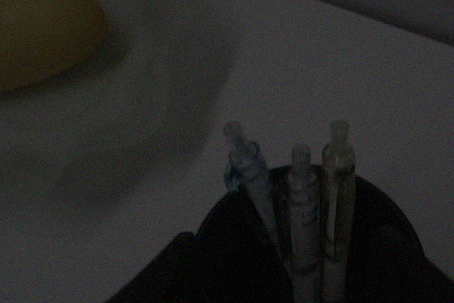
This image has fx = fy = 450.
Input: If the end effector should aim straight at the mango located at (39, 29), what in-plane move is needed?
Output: 131 mm left, 39 mm up
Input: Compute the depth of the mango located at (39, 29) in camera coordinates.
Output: 248 mm
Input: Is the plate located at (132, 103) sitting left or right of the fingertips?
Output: left
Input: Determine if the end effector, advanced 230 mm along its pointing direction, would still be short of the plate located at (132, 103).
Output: no
